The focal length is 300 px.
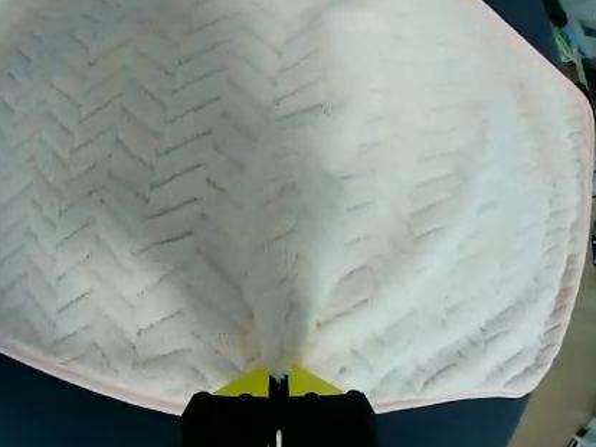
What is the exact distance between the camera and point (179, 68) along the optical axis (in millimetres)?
144

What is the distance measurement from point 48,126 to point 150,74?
0.069 metres

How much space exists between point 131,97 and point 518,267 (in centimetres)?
28.6

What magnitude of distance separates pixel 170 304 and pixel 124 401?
2.86 inches

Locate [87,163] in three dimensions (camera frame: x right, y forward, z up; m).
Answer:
(-0.111, 0.132, 0.036)

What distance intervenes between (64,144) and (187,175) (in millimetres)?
80

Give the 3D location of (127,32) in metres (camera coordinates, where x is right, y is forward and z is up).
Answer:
(-0.100, 0.137, 0.121)

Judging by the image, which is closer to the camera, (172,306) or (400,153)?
(172,306)

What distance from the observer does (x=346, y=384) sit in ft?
0.521

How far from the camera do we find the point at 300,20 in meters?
0.158

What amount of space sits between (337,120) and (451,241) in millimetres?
101

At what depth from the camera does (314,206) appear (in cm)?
15.4

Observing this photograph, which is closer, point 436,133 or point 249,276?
point 249,276

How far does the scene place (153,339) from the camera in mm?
137

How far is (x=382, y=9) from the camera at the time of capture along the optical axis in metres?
0.169

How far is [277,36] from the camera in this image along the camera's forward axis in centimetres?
15.5

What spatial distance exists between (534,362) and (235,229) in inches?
11.51

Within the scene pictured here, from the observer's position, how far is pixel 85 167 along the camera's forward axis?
13.2 centimetres

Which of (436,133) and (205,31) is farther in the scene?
(436,133)

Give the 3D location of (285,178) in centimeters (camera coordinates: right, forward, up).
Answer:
(-0.6, 15.3, 2.3)

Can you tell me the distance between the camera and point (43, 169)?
126mm
